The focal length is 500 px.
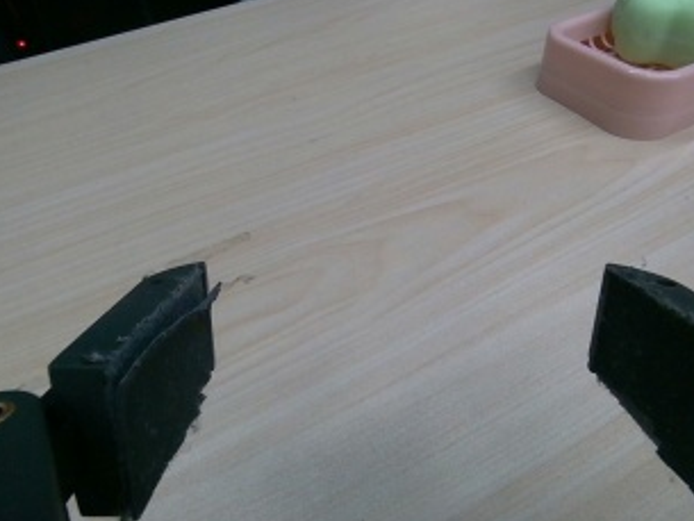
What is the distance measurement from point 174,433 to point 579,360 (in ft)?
0.462

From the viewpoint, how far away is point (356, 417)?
0.542 ft

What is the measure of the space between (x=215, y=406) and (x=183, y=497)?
0.100 ft

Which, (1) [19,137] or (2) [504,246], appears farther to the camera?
(1) [19,137]

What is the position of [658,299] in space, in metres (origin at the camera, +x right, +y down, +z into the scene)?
(0.050, 0.006, 0.078)

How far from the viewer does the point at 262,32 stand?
1.300ft

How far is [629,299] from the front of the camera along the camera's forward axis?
84 mm

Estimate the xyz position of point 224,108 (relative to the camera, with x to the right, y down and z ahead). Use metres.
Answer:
(-0.079, -0.098, 0.319)

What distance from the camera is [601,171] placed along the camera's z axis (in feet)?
0.779

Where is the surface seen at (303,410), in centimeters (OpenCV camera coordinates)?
(-1.5, 5.1, 16.9)

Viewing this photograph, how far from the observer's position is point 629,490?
0.140 metres

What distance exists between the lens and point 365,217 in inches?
9.18

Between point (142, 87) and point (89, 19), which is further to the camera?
point (89, 19)

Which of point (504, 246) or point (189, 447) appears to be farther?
point (504, 246)

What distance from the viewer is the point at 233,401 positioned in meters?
0.175

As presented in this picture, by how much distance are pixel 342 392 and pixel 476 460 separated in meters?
0.049

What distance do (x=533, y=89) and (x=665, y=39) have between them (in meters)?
0.070

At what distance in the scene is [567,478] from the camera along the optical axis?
0.144 metres

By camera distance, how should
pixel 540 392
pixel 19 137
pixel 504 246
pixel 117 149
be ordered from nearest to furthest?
pixel 540 392, pixel 504 246, pixel 117 149, pixel 19 137

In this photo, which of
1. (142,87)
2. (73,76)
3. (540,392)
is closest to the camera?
(540,392)

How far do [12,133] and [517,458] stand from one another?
35.4cm

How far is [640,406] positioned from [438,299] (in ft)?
0.374

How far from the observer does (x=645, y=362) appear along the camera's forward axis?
0.266ft
